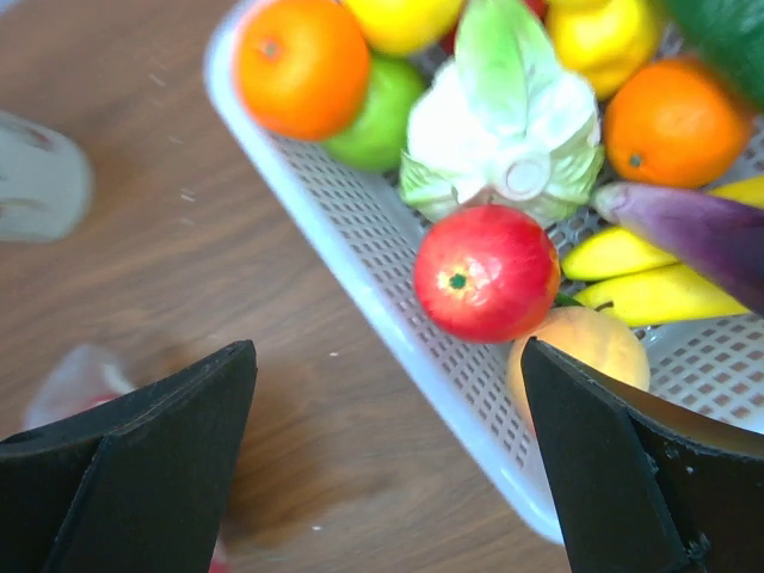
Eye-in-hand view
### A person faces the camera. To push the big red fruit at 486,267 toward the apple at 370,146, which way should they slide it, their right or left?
right

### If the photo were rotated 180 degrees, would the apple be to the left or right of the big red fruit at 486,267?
right

